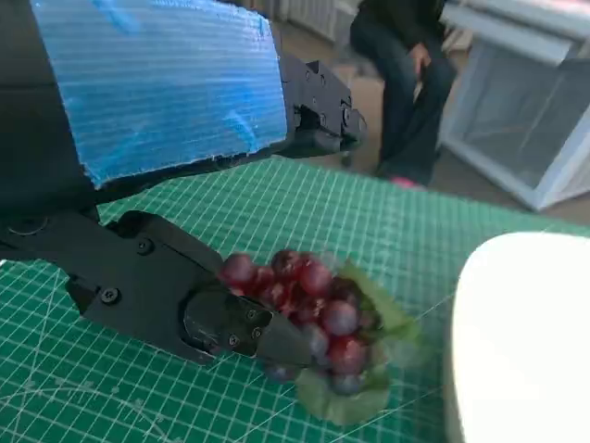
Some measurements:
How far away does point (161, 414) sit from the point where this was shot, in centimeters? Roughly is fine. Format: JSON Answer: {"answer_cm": 19}
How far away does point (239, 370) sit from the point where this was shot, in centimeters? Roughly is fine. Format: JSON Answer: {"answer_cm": 21}
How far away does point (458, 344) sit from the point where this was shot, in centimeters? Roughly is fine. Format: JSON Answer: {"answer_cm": 18}
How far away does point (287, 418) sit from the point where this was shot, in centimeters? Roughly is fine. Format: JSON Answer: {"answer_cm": 20}
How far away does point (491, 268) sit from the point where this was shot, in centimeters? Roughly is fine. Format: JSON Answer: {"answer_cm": 23}
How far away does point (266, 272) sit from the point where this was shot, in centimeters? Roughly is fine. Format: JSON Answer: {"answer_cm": 21}
